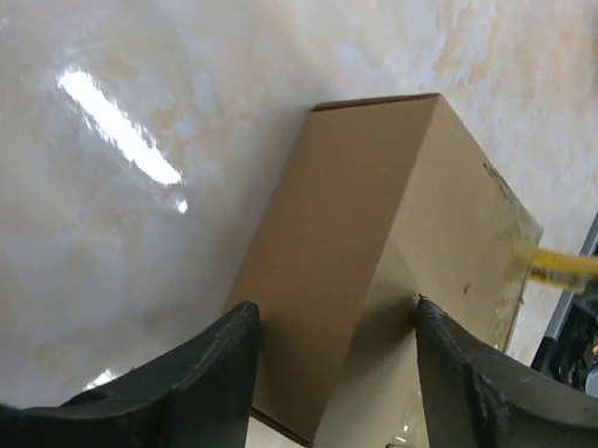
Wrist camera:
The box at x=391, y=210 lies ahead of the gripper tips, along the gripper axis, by 17 millimetres.
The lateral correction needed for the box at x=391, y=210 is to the right.
